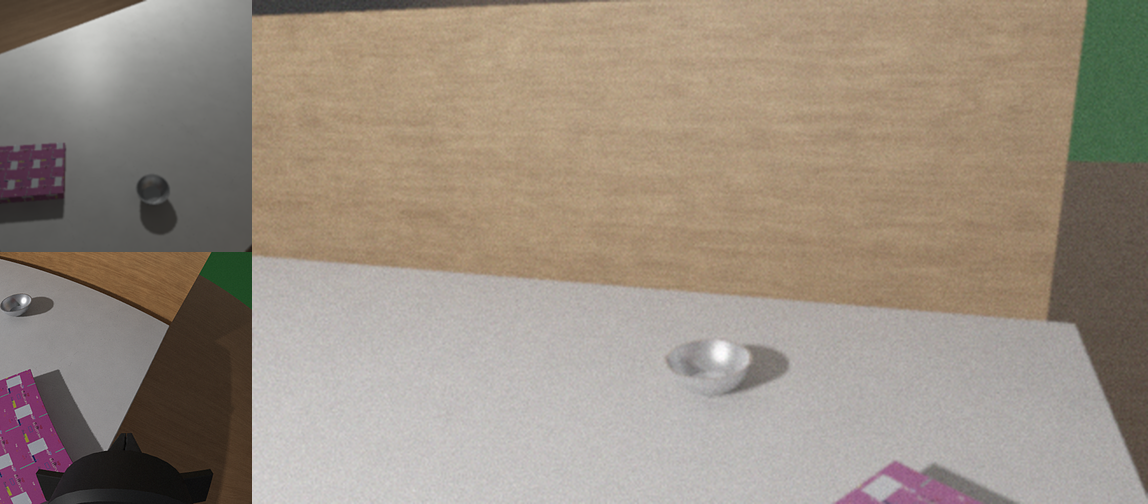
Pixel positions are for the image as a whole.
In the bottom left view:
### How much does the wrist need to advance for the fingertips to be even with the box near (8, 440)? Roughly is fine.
4 cm

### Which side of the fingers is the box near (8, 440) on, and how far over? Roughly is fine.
18 cm left

